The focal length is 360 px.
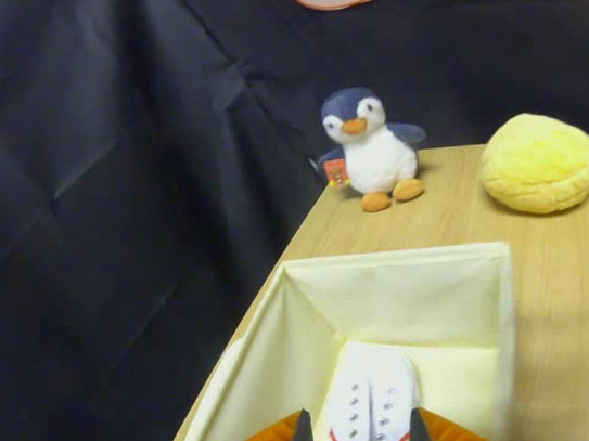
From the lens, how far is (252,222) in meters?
1.03

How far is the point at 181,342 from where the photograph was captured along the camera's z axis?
0.83 metres

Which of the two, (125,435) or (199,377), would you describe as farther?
(199,377)

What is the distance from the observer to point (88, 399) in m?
0.62

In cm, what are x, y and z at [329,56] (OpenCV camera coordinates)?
(6.3, -45.1, 76.6)

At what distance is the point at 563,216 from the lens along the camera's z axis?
1.245ft

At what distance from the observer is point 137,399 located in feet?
2.32

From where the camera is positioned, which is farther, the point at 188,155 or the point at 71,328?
the point at 188,155

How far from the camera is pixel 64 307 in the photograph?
2.093 feet

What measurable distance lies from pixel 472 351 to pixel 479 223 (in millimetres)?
235

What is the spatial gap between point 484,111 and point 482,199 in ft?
0.97

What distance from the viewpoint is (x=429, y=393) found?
27.8 centimetres

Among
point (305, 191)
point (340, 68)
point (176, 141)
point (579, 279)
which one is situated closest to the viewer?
point (579, 279)

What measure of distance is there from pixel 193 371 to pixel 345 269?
75.6 centimetres

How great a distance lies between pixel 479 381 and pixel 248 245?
0.84m

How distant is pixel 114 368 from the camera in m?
0.69

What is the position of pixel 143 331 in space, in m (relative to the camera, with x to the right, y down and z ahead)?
(-0.373, 0.285, 0.765)

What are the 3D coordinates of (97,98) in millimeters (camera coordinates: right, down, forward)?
(-484, -353, 718)

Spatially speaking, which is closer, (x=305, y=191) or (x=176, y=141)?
(x=176, y=141)

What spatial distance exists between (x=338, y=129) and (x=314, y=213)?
22.2 cm

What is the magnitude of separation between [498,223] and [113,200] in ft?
2.53

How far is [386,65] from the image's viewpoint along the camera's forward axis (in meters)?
0.70

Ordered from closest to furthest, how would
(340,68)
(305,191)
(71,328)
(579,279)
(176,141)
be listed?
(579,279), (71,328), (340,68), (176,141), (305,191)
